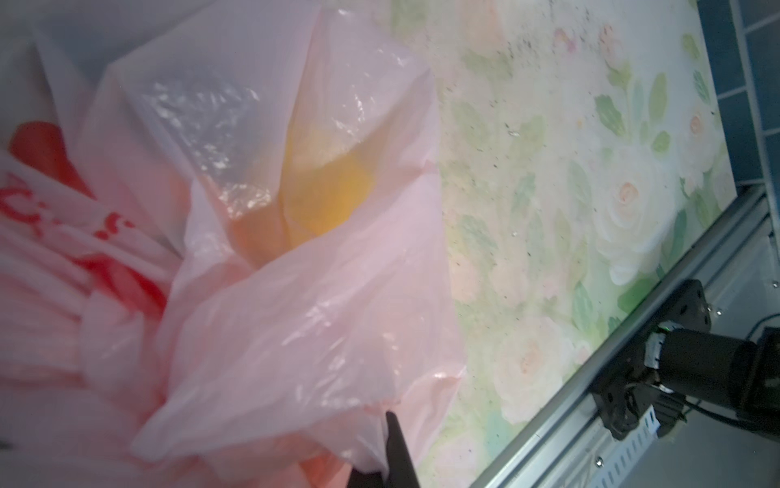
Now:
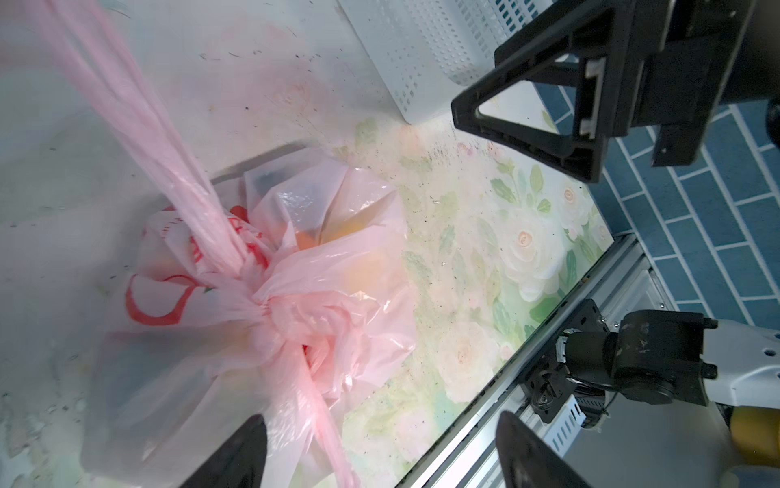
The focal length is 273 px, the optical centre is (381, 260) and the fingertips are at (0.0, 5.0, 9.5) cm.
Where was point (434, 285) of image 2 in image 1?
[500, 267]
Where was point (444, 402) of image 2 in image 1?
[497, 424]
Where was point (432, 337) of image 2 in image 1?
[490, 341]
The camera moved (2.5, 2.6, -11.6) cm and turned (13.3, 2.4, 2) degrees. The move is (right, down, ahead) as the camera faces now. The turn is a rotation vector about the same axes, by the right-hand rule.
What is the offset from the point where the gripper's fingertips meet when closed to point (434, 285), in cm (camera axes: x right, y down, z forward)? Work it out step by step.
Same point in image 1: (500, 267)
Lens distortion: small
Without the rotation = (500, 267) rotated by (-13.3, -2.4, -2) degrees = (491, 327)
Shift in x = 491 − 434 = 57 px
Pixels from centre = 491 − 381 = 110 px
Depth = (focal length × move right − pixels from centre × move ahead) ÷ shift = (273 × 2.5 − 110 × (-11.6)) ÷ 57 = (682.5 − (-1276)) ÷ 57 = 1958.5 ÷ 57 = 34.4 cm
Right of the camera ≈ 6.7 cm
Down from the camera ≈ 2.9 cm
Offset = (right, down, depth) − fingertips = (6.7, 2.9, 34.4) − (0.0, 5.0, 9.5) = (6.7, -2.1, 24.9) cm
Between the fingers? no
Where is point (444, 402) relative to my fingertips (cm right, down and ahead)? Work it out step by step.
Same point in image 1: (497, 424)
Lens distortion: small
Without the rotation = (497, 424) rotated by (-13.3, -2.4, -2) degrees = (512, 516)
Shift in y = 516 − 402 = 114 px
Pixels from centre = 516 − 260 = 256 px
Depth = (focal length × move down − pixels from centre × move ahead) ÷ shift = (273 × 2.6 − 256 × (-11.6)) ÷ 114 = (709.8 − (-2969.6)) ÷ 114 = 3679.4 ÷ 114 = 32.3 cm
Right of the camera ≈ 7.5 cm
Down from the camera ≈ 15.6 cm
Offset = (right, down, depth) − fingertips = (7.5, 15.6, 32.3) − (0.0, 5.0, 9.5) = (7.5, 10.6, 22.8) cm
Between the fingers? no
